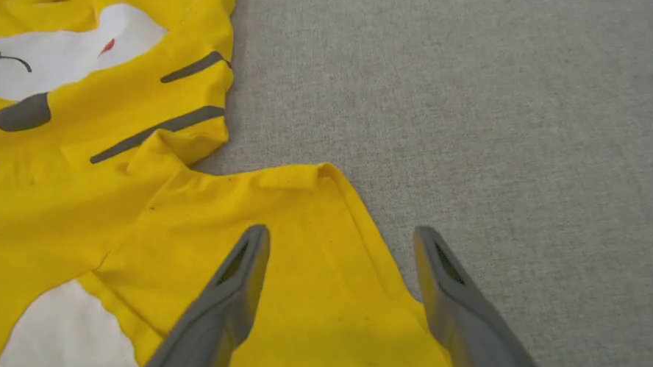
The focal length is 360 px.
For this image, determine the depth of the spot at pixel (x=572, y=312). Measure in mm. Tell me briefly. Estimated at 138 millimetres.
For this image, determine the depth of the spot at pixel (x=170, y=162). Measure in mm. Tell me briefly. Estimated at 167 millimetres.
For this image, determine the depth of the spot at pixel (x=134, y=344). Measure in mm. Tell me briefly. Estimated at 145 millimetres.
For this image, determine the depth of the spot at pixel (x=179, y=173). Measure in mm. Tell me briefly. Estimated at 163 millimetres.
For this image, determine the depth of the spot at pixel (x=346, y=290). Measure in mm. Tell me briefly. Estimated at 147 millimetres.
